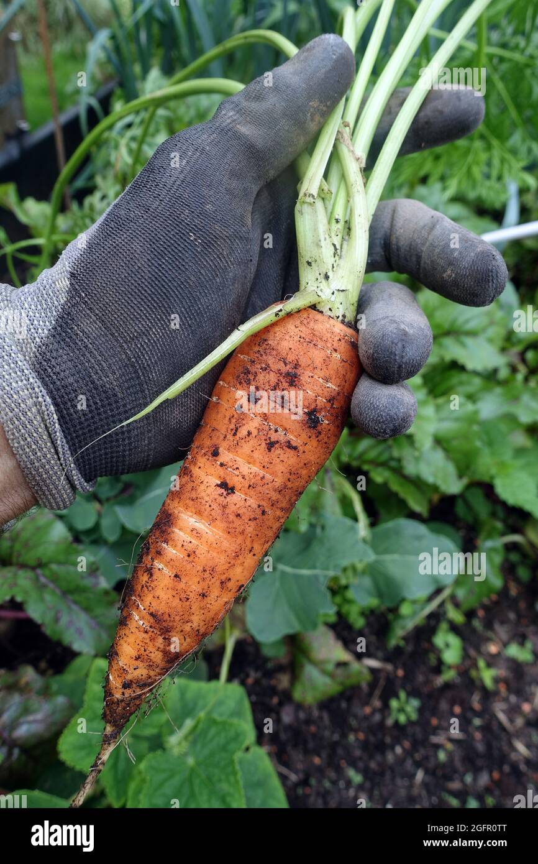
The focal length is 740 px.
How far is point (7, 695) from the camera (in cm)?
27.8
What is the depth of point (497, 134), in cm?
39.8
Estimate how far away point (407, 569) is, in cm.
33.9
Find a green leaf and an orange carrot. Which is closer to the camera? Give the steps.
Green leaf: pixel (302, 578), depth ≈ 31.9 cm
Orange carrot: pixel (229, 498), depth ≈ 24.3 cm
Compare the depths: 24.3 < 31.9
Closer: orange carrot
